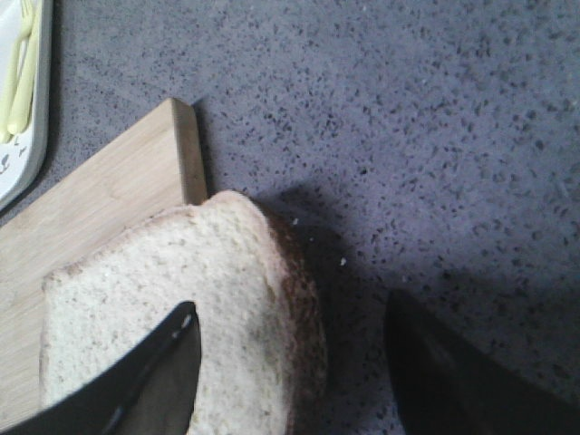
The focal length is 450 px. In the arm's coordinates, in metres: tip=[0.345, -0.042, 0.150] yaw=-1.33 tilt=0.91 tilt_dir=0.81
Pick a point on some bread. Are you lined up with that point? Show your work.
Bread: pixel (216, 254)
Where the gripper would land if it went straight down: (374, 339)
Gap right in the picture ~ -0.042 m
Gap up in the picture ~ 0.030 m
Picture right, in the arm's axes = (cos(yaw), sin(yaw)) = (cos(-1.33), sin(-1.33)) = (0.238, -0.971)
Picture up, in the arm's axes = (-sin(yaw), cos(yaw)) = (0.971, 0.238)
Move = gap right * picture right + gap up * picture up = -0.042 * (0.238, -0.971) + 0.030 * (0.971, 0.238) = (0.019, 0.048) m
New position = tip + move = (0.345, -0.042) + (0.019, 0.048) = (0.364, 0.006) m
Length of the move = sqrt(0.019**2 + 0.048**2) = 0.052 m
Lined up (within 0.02 m)? 0.052 >= 0.02, so no
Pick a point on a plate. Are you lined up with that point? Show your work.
Plate: pixel (29, 156)
Where the gripper would land if it went straight down: (374, 339)
Gap right in the picture ~ -0.244 m
Gap up in the picture ~ 0.138 m
Picture right, in the arm's axes = (cos(yaw), sin(yaw)) = (cos(-1.33), sin(-1.33)) = (0.238, -0.971)
Picture up, in the arm's axes = (-sin(yaw), cos(yaw)) = (0.971, 0.238)
Move = gap right * picture right + gap up * picture up = -0.244 * (0.238, -0.971) + 0.138 * (0.971, 0.238) = (0.076, 0.270) m
New position = tip + move = (0.345, -0.042) + (0.076, 0.270) = (0.421, 0.228) m
Length of the move = sqrt(0.076**2 + 0.270**2) = 0.280 m
Lined up (within 0.02 m)? 0.280 >= 0.02, so no
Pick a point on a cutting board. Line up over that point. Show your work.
Cutting board: pixel (148, 171)
Where the gripper would land if it went straight down: (374, 339)
Gap right in the picture ~ -0.108 m
Gap up in the picture ~ 0.086 m
Picture right, in the arm's axes = (cos(yaw), sin(yaw)) = (cos(-1.33), sin(-1.33)) = (0.238, -0.971)
Picture up, in the arm's axes = (-sin(yaw), cos(yaw)) = (0.971, 0.238)
Move = gap right * picture right + gap up * picture up = -0.108 * (0.238, -0.971) + 0.086 * (0.971, 0.238) = (0.058, 0.125) m
New position = tip + move = (0.345, -0.042) + (0.058, 0.125) = (0.403, 0.083) m
Length of the move = sqrt(0.058**2 + 0.125**2) = 0.138 m
Already lined up (within 0.02 m)? 0.138 >= 0.02, so no
